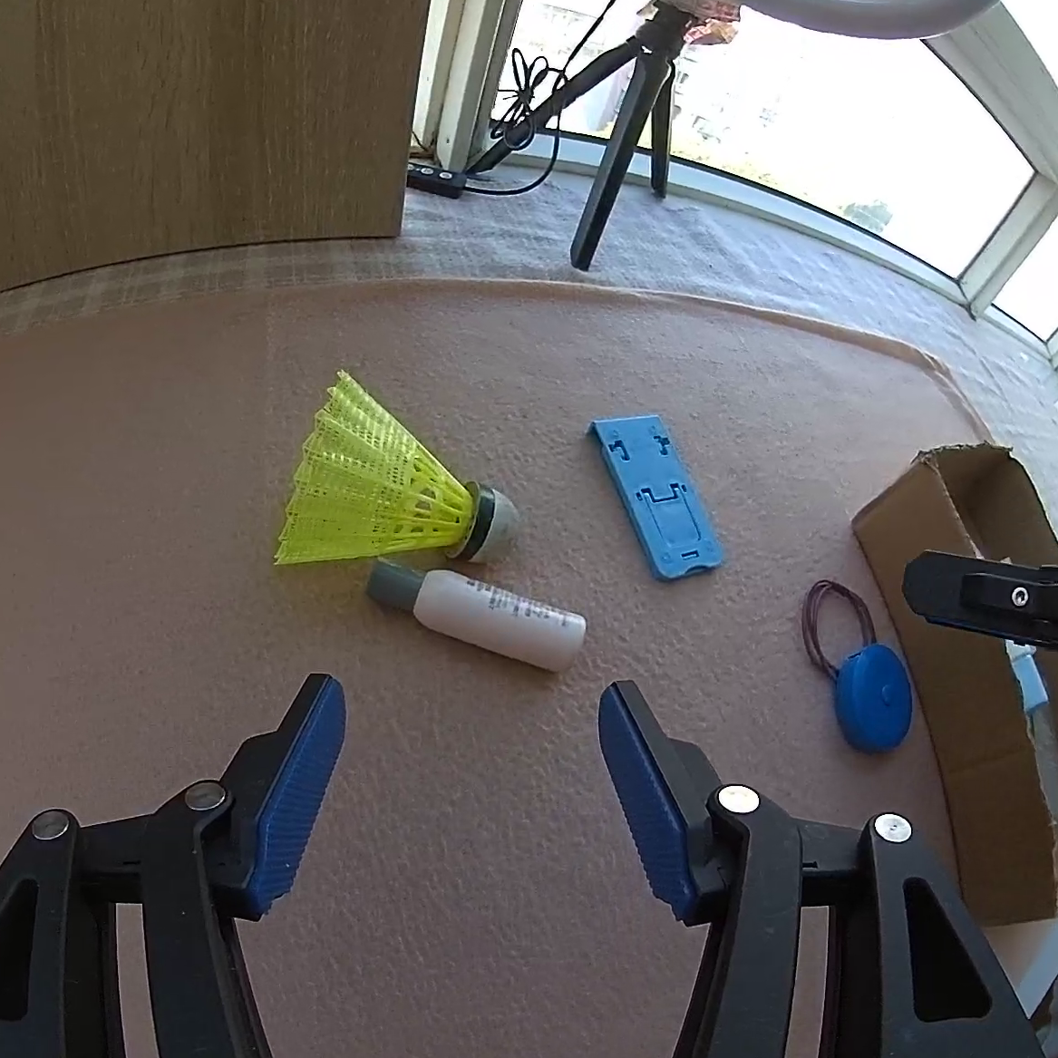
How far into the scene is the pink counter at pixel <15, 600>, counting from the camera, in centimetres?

15.7

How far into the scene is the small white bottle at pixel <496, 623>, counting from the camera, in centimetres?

17.4

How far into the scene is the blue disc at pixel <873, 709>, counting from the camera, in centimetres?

18.7

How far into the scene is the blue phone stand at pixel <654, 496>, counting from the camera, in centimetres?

22.6

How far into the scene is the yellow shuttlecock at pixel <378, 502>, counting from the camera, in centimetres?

16.0

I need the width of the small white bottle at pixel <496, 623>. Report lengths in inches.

0.8

